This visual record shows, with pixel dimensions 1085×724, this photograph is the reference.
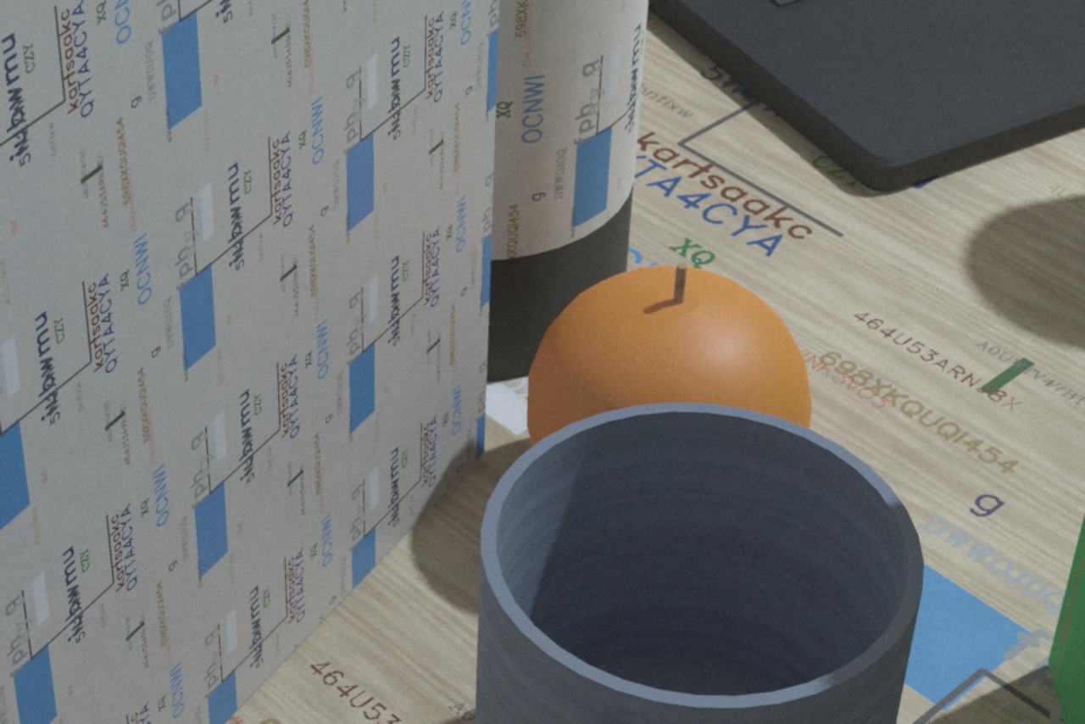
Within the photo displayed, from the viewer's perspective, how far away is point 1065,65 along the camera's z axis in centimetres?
73.6

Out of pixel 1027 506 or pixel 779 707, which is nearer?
pixel 779 707

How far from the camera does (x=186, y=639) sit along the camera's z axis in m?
0.494

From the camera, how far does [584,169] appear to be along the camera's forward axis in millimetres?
592

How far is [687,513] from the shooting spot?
1.682ft

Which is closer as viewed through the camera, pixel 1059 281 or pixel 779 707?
pixel 779 707

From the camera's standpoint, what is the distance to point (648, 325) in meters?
0.542

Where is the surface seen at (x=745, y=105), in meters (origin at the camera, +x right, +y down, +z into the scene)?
(0.063, -0.080, 0.732)

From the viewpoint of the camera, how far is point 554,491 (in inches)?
19.42

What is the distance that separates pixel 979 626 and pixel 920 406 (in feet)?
0.266

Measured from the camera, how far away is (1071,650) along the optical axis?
52.8 centimetres

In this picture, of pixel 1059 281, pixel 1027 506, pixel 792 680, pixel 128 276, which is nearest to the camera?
pixel 128 276

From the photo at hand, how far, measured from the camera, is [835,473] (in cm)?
48.8

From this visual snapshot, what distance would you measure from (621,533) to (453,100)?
0.101 meters

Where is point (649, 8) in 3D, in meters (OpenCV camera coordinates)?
(0.035, -0.116, 0.771)

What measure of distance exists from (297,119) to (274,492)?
89mm

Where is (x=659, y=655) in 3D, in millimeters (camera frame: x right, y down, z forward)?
(27, 67, 540)

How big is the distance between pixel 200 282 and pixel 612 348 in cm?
12.3

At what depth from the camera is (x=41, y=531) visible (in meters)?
0.430

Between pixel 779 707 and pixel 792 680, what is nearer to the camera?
pixel 779 707

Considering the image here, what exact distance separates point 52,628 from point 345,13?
5.16 inches

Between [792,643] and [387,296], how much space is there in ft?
0.387

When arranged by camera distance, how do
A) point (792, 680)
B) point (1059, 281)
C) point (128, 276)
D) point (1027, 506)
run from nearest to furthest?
point (128, 276) → point (792, 680) → point (1027, 506) → point (1059, 281)
